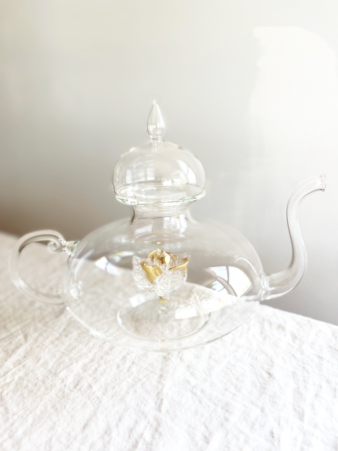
Operator: what depth is the pointed glass finial at
A. 145 millimeters
B. 259 millimeters
C. 463 millimeters
Robot: C
Operator: What's the distance to the curved glass spout from the camera position?
A. 237 millimeters
B. 120 millimeters
C. 464 millimeters
D. 61 millimeters
Robot: C
Operator: What is the Euclidean distance between the pointed glass finial seen at <155, 122> and the curved glass spout seen at <297, 241>?
A. 237 millimeters
B. 157 millimeters
C. 105 millimeters
Robot: B
Operator: Which of these two is further from the camera: the glass handle, the point at <199, 373>?
A. the glass handle
B. the point at <199, 373>
Robot: A
